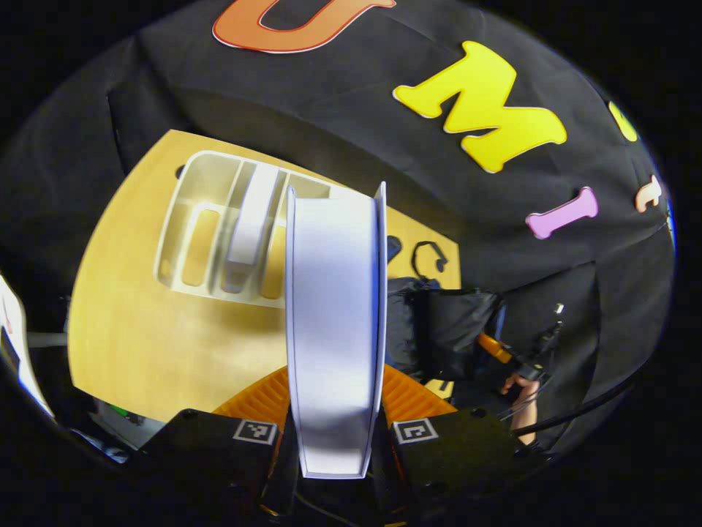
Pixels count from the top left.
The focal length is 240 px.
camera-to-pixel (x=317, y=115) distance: 0.384 metres
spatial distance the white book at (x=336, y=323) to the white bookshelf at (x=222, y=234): 0.397 metres
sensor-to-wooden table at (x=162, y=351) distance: 0.285 metres
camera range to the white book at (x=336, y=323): 0.095 metres
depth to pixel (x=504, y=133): 0.320 metres
